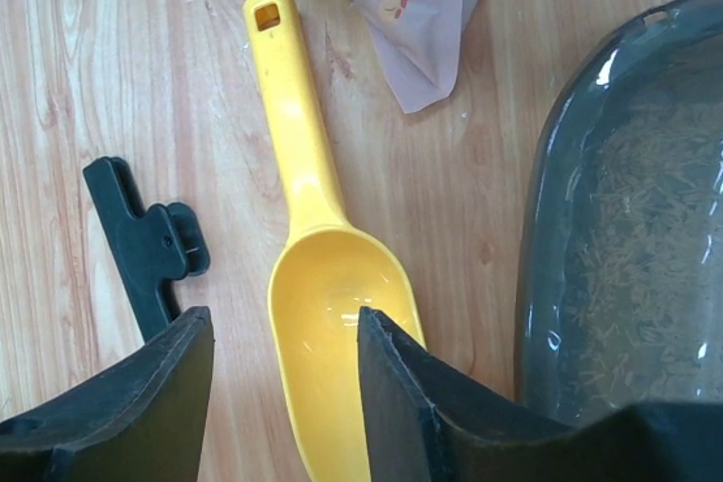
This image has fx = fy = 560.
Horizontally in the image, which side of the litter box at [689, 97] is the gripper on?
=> left
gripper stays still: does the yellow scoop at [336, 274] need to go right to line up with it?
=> No
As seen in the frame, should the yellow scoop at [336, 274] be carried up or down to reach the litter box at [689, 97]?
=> up
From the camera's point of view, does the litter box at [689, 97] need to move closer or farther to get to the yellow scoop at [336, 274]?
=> farther
